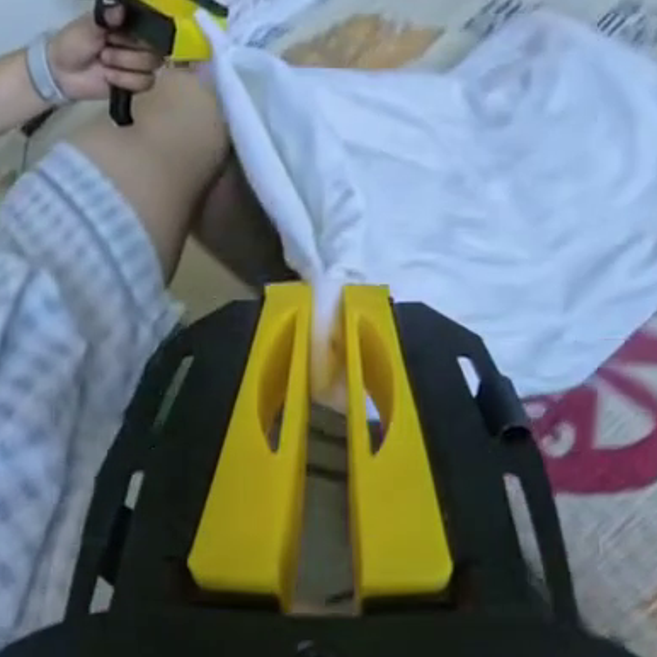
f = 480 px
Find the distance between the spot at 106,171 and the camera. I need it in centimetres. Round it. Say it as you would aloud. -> Thirty-six centimetres
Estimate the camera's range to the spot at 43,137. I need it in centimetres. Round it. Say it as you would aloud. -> Two hundred centimetres
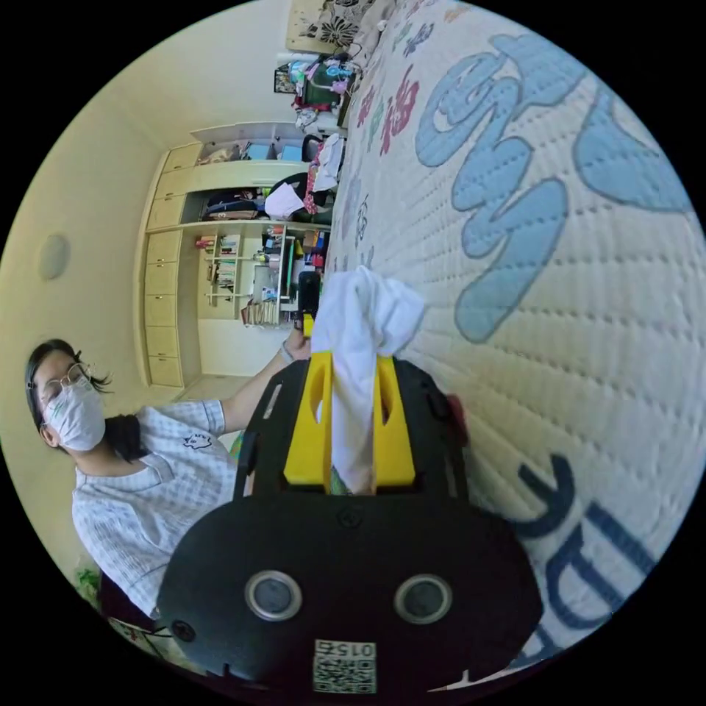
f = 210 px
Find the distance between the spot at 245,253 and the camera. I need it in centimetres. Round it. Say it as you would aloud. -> Two hundred nine centimetres
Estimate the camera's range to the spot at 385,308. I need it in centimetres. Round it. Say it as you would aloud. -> Eleven centimetres
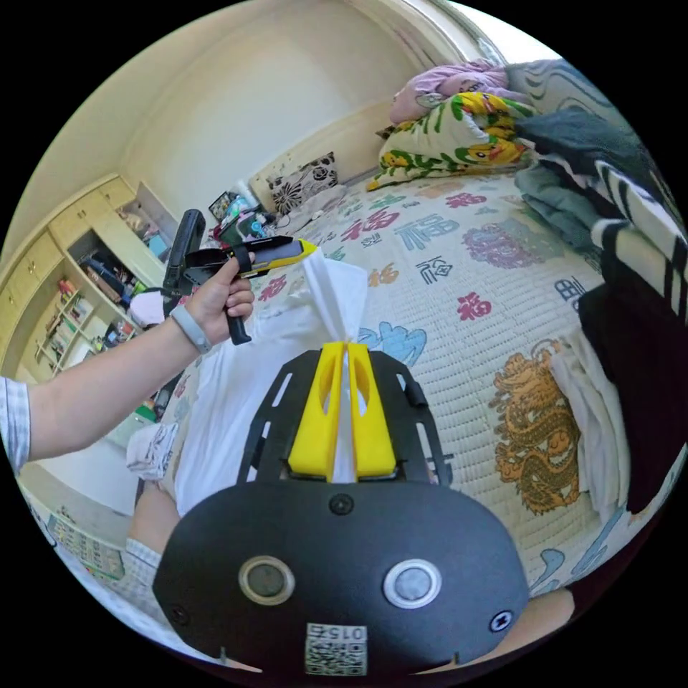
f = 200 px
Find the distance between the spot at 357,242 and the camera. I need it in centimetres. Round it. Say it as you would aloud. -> Forty-six centimetres
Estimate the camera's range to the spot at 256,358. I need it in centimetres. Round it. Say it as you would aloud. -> Thirty-seven centimetres
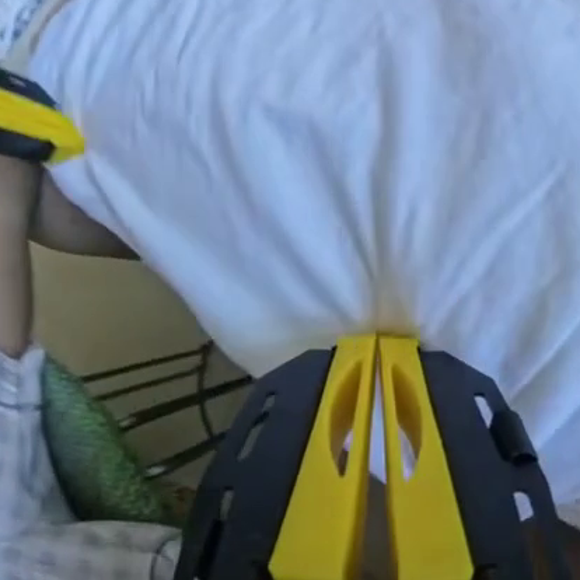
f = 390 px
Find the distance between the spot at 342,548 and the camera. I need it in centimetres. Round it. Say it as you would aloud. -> Six centimetres
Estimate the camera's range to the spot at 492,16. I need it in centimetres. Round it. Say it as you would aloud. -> Twelve centimetres
